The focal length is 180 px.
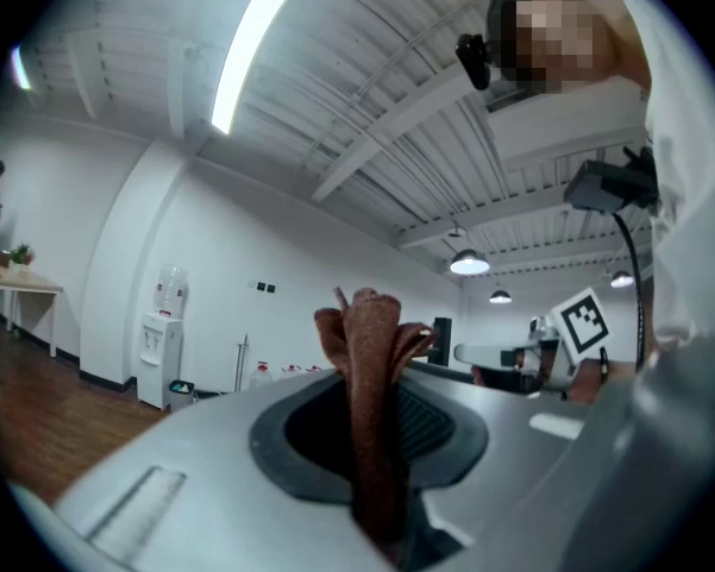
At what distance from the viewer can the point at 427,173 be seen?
187.1 centimetres

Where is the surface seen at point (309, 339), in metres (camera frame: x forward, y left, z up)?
(2.220, 0.611, -0.690)

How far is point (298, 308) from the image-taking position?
2.160 m

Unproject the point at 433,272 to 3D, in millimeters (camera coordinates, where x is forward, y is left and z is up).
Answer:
(4159, -1853, 316)

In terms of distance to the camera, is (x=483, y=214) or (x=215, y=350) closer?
(x=215, y=350)

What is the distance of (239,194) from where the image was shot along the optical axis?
176.1cm

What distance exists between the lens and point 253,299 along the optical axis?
1856mm

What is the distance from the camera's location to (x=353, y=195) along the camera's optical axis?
2546 mm

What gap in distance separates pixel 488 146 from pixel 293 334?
305.1cm

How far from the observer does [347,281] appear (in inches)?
104.06

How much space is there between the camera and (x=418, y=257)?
3.794 meters

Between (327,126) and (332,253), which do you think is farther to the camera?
(332,253)

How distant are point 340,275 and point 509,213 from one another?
2.509 m

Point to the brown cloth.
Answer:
(369, 375)

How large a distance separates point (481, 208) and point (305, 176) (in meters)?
2.580

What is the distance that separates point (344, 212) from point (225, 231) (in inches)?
66.21

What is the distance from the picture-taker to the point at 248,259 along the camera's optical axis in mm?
1833
